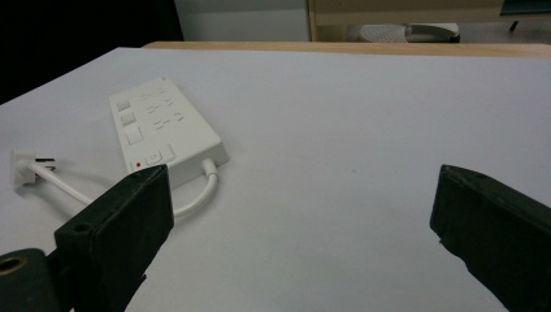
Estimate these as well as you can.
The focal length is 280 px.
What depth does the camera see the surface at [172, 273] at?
19.0 centimetres
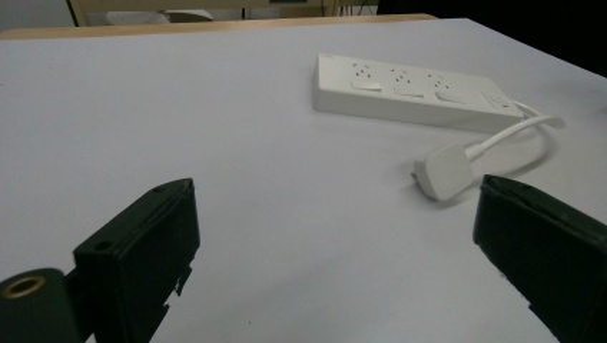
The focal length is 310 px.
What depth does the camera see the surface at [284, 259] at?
18.2 centimetres
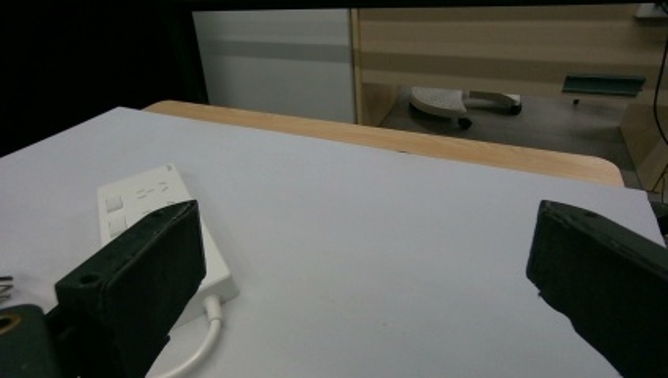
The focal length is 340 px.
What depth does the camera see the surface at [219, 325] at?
24.0 centimetres
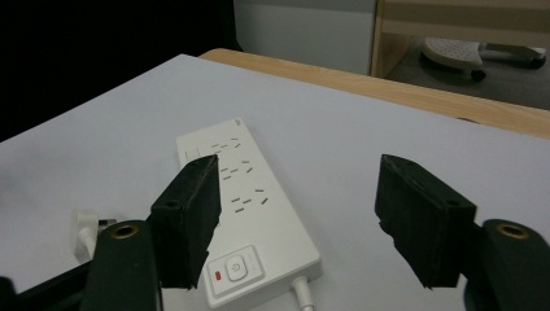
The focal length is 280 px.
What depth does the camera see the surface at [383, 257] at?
22.3 centimetres
